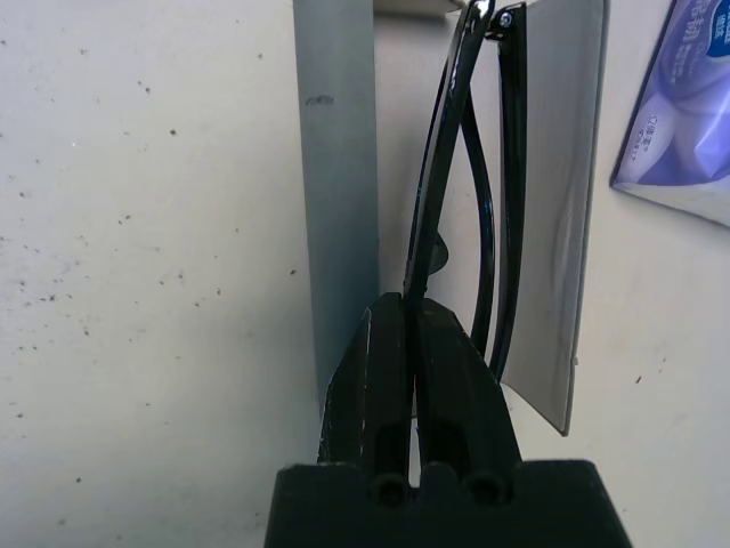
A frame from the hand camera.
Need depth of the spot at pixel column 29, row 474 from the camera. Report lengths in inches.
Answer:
6.1 inches or so.
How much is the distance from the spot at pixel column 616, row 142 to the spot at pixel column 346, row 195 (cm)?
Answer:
Best guess: 13.5 centimeters.
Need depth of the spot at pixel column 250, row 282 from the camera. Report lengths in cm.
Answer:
16.3 centimeters, roughly.
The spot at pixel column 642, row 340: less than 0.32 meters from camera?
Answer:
Yes.
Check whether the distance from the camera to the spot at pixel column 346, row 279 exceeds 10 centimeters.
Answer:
Yes.
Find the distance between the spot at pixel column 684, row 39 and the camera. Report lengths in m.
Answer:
I'd say 0.176 meters.
